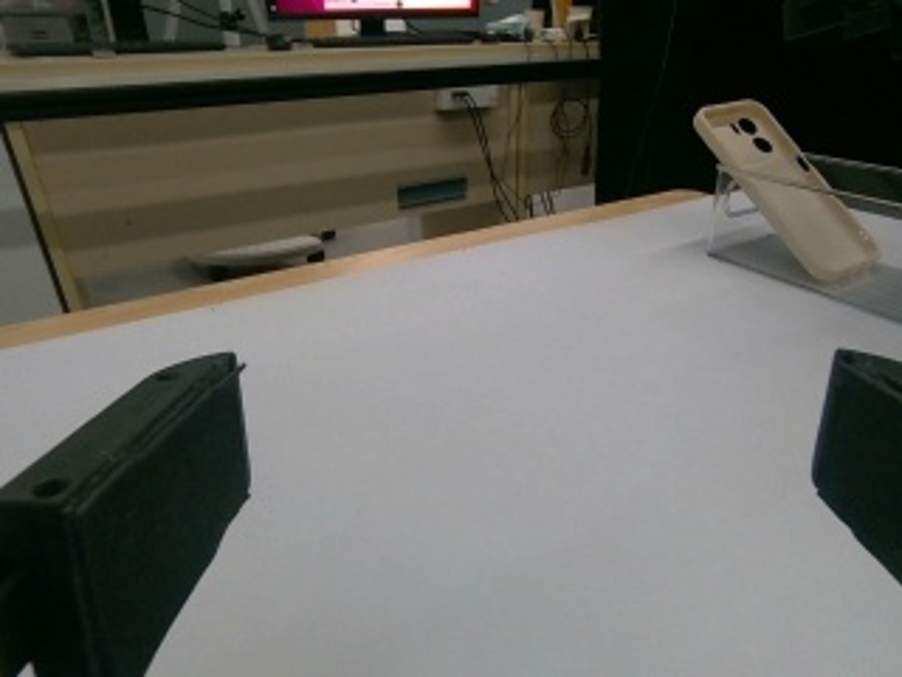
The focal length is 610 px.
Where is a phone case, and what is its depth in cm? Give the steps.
Pixel: (821, 232)
Edges: (716, 104), (856, 274)
Apparent size = √((856 - 716)² + (274 - 104)²) = 220 px
True size ≈ 17.3 cm
Depth = focal length · true size / apparent size = 610 · 17.3 / 220 = 48.0 cm
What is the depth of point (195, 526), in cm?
7.8
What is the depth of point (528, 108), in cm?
169.9
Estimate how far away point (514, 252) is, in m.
0.52
